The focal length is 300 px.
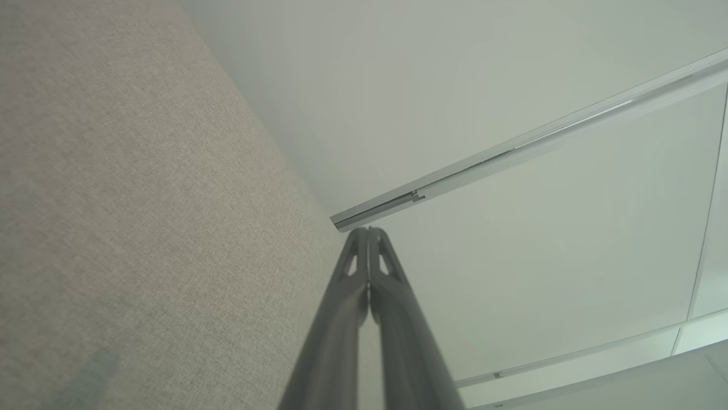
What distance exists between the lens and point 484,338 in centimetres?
109.9

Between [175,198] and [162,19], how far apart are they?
207 millimetres

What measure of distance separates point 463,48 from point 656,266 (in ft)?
3.155

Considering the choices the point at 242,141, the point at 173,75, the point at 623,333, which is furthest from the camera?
the point at 623,333

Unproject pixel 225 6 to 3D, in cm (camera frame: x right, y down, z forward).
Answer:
(-25.3, -36.4, 54.9)

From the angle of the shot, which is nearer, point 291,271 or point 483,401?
point 291,271

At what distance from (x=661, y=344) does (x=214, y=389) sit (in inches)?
67.66

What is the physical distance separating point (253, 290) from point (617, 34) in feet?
2.643

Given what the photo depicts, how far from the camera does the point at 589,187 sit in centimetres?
76.1

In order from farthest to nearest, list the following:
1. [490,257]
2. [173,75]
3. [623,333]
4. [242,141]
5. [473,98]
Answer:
[623,333]
[490,257]
[473,98]
[242,141]
[173,75]

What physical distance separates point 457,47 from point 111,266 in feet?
2.117

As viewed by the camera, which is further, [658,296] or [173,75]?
[658,296]

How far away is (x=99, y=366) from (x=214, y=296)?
0.244 ft

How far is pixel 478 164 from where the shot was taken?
74.3 cm

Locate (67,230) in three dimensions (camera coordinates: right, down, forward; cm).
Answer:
(-14.4, 1.2, 14.1)

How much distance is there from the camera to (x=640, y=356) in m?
1.157

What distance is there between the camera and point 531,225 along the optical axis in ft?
2.718

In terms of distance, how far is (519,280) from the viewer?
3.084ft

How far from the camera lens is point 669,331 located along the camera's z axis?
1.096 m

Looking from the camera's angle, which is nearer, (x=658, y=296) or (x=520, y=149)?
(x=520, y=149)

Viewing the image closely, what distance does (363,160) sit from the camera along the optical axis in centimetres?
72.5

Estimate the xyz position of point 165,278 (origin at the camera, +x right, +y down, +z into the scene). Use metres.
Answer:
(-0.118, 0.044, 0.176)

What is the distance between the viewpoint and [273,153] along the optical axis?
389mm
